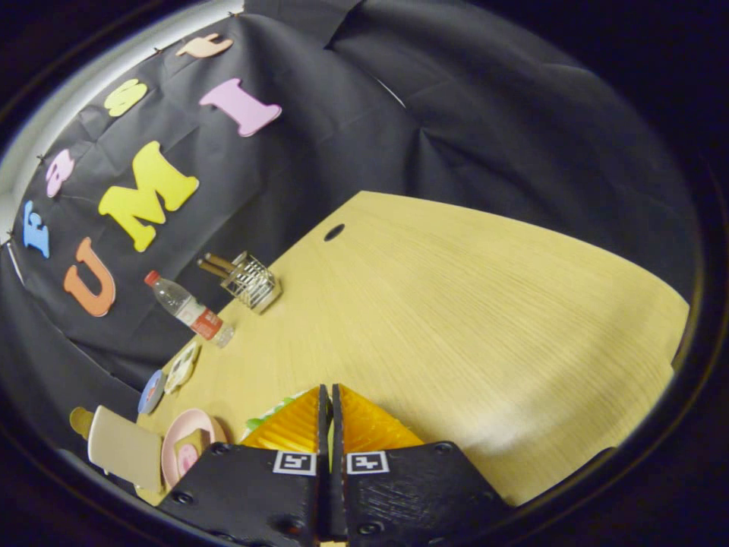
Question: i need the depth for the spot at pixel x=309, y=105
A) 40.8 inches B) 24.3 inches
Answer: B

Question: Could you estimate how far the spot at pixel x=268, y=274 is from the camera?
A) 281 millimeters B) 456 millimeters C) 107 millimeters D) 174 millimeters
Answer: B

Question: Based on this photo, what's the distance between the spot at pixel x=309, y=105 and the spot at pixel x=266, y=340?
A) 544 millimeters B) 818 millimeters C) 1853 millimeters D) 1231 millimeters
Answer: B

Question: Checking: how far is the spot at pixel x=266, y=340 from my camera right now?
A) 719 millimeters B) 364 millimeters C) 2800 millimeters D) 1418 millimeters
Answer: B

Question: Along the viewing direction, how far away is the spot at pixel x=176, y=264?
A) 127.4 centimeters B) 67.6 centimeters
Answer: B

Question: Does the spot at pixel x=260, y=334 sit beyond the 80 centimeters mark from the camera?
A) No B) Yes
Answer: A

